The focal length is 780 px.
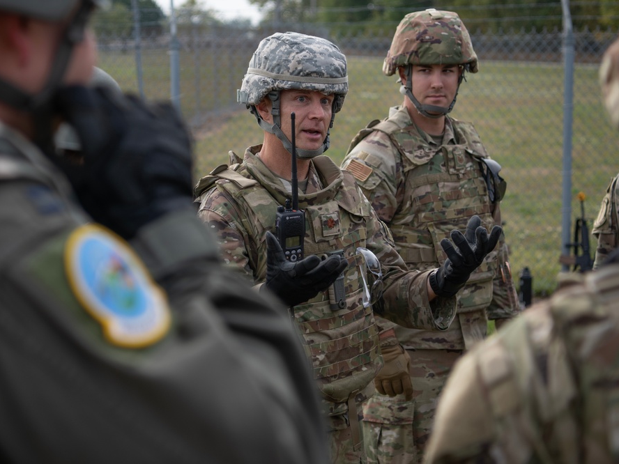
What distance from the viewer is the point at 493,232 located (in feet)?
11.7

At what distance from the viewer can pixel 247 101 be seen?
347 centimetres

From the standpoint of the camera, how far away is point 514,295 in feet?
15.7

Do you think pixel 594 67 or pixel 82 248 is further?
pixel 594 67

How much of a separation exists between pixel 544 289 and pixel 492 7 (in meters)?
2.74

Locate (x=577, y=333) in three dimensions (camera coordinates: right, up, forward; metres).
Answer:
(0.45, -0.17, 1.30)

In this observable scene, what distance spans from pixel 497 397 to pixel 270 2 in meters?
22.1

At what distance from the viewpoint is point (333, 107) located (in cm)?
358

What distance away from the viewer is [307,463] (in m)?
1.24

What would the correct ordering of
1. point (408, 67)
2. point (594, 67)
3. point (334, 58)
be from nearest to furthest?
point (334, 58)
point (408, 67)
point (594, 67)

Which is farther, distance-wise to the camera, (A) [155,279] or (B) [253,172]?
(B) [253,172]

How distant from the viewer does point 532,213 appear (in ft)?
31.1

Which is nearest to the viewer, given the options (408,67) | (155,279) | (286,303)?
(155,279)

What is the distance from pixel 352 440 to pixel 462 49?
251 centimetres

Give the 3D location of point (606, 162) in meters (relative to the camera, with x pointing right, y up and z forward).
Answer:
(3.94, 0.92, 10.30)

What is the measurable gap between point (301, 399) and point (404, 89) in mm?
3595

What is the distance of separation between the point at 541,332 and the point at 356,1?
113 ft

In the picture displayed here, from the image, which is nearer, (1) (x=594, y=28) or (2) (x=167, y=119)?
(2) (x=167, y=119)

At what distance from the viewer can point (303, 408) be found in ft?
4.40

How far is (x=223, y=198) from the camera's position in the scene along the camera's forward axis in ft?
10.3

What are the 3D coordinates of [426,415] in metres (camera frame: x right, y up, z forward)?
(0.64, -1.01, 4.27)

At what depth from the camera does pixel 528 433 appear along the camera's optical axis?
132 centimetres

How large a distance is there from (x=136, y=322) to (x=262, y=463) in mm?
276
